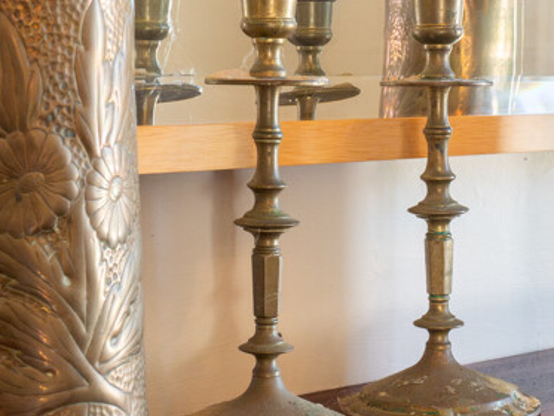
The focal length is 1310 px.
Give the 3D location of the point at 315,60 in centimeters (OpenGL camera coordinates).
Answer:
(3, 10, -90)

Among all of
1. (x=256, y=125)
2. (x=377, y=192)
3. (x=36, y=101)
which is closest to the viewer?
(x=36, y=101)

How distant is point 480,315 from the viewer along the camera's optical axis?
1.06 meters

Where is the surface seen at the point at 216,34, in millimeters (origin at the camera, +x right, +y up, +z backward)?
(-38, 108, -827)

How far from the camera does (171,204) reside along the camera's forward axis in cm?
85

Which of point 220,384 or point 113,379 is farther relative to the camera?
point 220,384

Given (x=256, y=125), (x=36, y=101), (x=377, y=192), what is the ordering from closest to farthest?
(x=36, y=101) < (x=256, y=125) < (x=377, y=192)

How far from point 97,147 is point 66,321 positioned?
0.08m

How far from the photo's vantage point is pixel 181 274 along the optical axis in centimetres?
87

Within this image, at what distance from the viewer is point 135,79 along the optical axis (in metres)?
0.79

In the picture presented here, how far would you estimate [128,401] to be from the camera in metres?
0.65

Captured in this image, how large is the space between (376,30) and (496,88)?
12 centimetres

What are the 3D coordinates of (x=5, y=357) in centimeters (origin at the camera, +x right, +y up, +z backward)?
(-13, -7, -62)

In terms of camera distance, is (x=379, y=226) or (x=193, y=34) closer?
(x=193, y=34)

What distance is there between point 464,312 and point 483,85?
8.0 inches

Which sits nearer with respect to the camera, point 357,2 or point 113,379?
point 113,379

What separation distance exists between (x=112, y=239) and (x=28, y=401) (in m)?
0.09

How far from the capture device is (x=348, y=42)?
91 cm

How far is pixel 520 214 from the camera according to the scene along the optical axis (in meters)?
1.09

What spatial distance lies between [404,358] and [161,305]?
24 centimetres

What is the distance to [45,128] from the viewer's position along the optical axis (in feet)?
2.00

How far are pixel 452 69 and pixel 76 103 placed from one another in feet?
1.33

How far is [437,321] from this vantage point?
2.88ft
